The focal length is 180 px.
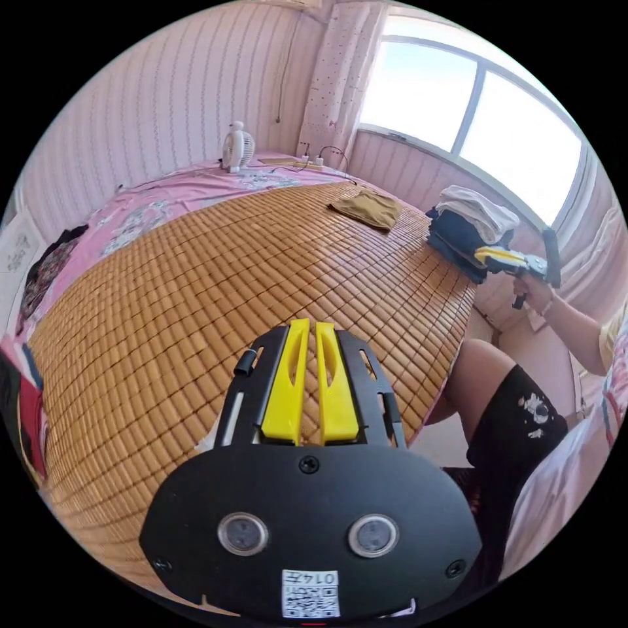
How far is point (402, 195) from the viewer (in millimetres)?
1485

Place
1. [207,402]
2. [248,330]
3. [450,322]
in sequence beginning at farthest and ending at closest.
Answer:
[450,322] → [248,330] → [207,402]

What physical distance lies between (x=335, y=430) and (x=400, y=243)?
0.75 metres

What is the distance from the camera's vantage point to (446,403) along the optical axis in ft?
1.41

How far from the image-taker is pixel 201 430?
0.23 meters

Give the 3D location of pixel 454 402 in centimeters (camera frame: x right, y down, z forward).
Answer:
(38.7, 22.9, 39.7)

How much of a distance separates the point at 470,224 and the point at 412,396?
0.65 m

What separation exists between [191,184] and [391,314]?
1.27 meters

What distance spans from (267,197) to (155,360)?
782 mm

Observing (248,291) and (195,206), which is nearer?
(248,291)

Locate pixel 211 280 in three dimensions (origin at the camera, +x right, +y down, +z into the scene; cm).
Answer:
(-24.7, -9.3, 39.2)

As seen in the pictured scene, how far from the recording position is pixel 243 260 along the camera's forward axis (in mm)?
448

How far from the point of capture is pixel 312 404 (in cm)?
28.0

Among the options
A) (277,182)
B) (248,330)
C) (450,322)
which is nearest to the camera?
(248,330)

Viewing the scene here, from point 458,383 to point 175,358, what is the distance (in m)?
0.66

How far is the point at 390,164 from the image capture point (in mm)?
1364

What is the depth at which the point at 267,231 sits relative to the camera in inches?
21.19

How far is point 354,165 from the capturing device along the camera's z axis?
1.61 m

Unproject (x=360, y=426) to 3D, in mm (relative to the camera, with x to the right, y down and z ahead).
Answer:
(17, 41, 63)

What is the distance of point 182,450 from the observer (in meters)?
0.20

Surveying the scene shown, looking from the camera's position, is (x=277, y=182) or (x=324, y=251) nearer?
(x=324, y=251)

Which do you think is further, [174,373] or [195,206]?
[195,206]

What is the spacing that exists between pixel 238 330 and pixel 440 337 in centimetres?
47.6
